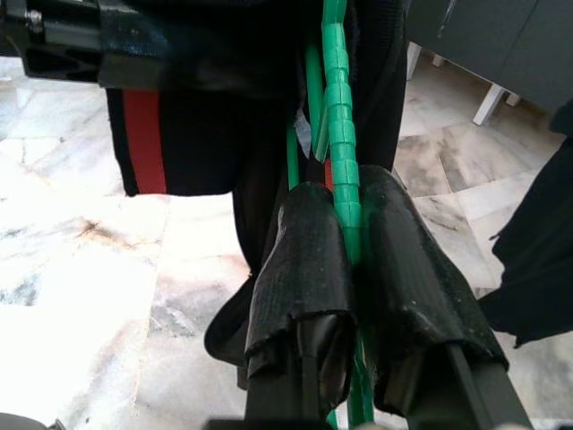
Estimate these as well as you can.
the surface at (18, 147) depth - 119cm
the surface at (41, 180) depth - 111cm
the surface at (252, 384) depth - 6cm
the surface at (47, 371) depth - 77cm
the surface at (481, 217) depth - 113cm
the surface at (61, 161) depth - 116cm
